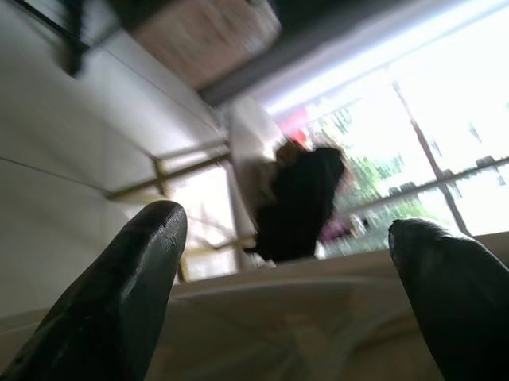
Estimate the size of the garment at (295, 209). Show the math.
Real size ≈ 34.1 cm
Opposite edges: (273, 260), (324, 147)
Size in pixels = sqrt((324 - 273)^2 + (260 - 147)^2) = 124 px
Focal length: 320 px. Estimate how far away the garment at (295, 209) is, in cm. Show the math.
Distance from the camera = focal length * real size / size in pixels = 320 * 34.1 / 124 = 88.0 cm
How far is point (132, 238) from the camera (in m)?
0.073
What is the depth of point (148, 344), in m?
0.071
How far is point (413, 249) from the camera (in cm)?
8.7
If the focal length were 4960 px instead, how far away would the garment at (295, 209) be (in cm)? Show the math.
Distance from the camera = focal length * real size / size in pixels = 4960 * 34.1 / 124 = 1364.0 cm
